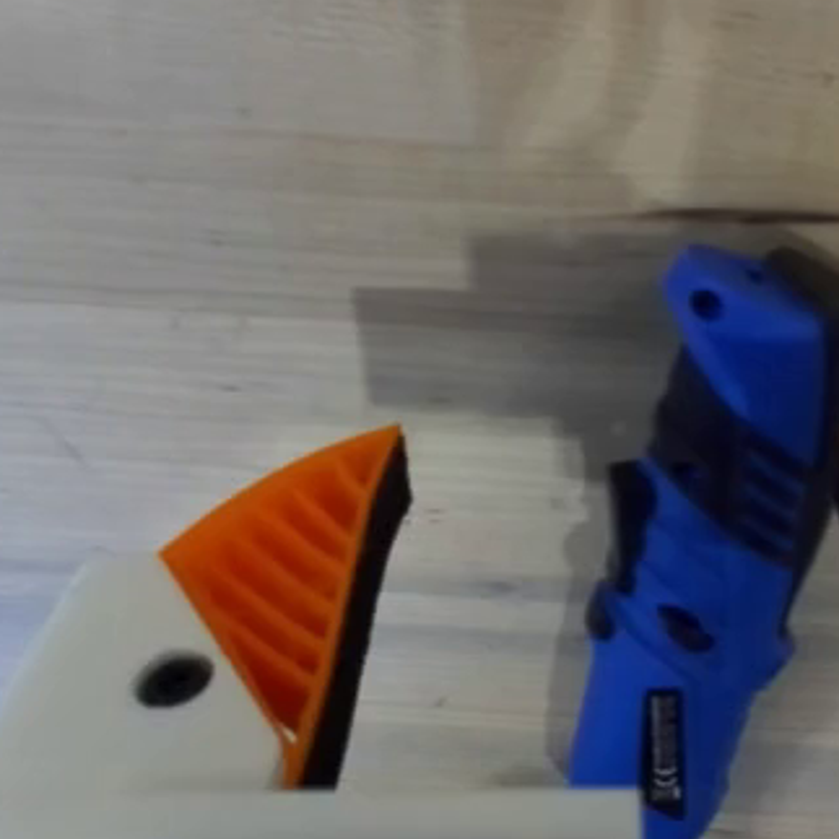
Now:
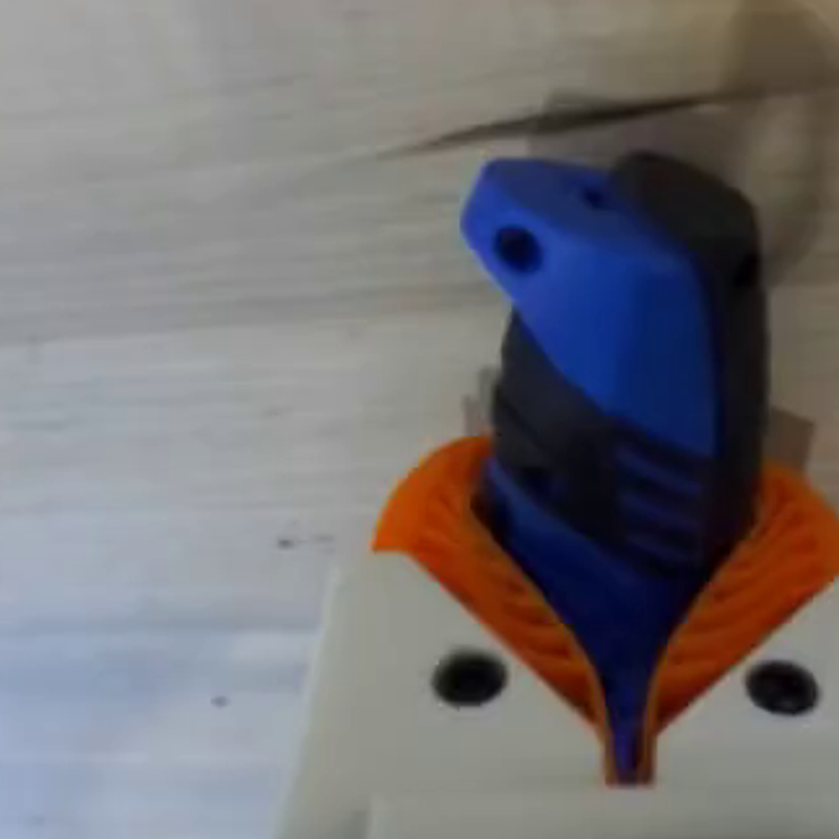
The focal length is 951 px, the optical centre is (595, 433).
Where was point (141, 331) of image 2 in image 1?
[351, 319]
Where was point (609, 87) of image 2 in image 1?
[788, 198]
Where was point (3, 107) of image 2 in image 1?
[301, 127]
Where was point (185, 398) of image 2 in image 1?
[366, 379]
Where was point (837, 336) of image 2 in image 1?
out of view
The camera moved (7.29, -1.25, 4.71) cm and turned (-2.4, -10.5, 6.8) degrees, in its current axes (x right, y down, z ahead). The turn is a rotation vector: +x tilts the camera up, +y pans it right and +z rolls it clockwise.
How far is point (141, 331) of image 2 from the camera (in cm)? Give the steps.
Same point in image 1: (351, 319)
Lens distortion: small
Without the rotation = (351, 319) rotated by (2.4, 10.5, -6.8) degrees = (515, 301)
Parallax in x = 515 - 141 = 374 px
Pixels from centre = 515 - 595 = -80 px
Depth = (focal length * move right - pixels from centre * move ahead) / parallax = (951 * 7.29 - (-80) * 4.71) / 374 = (6932.79 - (-376.8)) / 374 = 7309.59 / 374 = 19.5 cm
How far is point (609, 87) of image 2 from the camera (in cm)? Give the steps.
Same point in image 1: (788, 198)
Lens distortion: small
Without the rotation = (788, 198) rotated by (2.4, 10.5, -6.8) degrees = (947, 108)
Parallax in x = 947 - 609 = 338 px
Pixels from centre = 947 - 595 = 352 px
Depth = (focal length * move right - pixels from centre * move ahead) / parallax = (951 * 7.29 - 352 * 4.71) / 338 = (6932.79 - 1657.92) / 338 = 5274.87 / 338 = 15.6 cm
